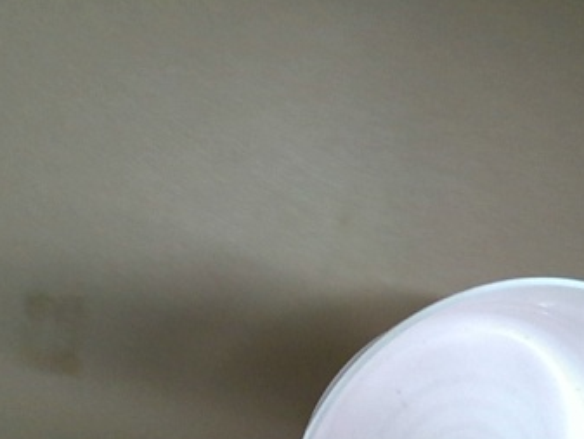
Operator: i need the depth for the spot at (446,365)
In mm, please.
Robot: 179
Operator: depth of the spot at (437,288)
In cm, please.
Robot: 25.2
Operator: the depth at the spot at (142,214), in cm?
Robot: 25.1
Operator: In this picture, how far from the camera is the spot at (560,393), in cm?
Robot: 17.8
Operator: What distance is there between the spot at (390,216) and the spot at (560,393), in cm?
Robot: 9.7
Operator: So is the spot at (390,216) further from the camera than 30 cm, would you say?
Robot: no
